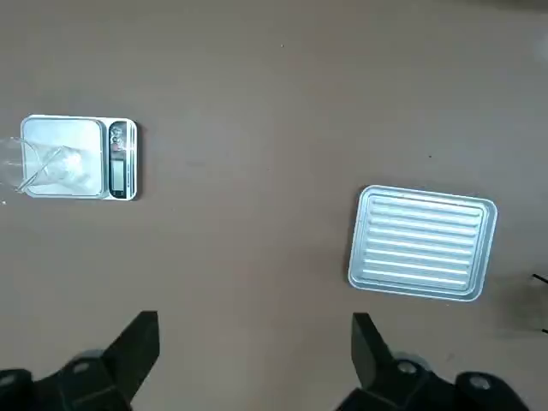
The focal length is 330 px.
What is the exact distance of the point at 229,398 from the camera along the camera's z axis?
0.674 meters

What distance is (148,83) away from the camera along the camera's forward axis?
1.990 ft

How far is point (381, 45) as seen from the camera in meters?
0.590

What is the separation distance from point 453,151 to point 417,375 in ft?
2.006

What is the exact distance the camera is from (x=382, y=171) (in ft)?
2.021

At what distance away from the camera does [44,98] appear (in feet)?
2.012

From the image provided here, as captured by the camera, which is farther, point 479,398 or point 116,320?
point 116,320

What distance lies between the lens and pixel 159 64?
602 millimetres

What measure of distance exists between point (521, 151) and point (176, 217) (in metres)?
0.654

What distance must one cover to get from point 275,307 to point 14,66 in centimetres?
66.5

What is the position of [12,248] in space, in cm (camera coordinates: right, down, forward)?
(-51.7, 7.6, 64.7)

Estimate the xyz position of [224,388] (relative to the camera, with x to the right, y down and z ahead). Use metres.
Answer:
(-0.103, 0.363, 0.672)

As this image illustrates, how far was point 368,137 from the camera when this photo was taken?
1.999 feet

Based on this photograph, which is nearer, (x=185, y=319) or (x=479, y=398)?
(x=479, y=398)

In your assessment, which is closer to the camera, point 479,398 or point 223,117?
point 479,398

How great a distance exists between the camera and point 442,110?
601 mm

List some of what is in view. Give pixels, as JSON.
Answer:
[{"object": "clear glass cup", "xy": [38, 162]}]

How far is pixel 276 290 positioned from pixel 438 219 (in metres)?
0.337
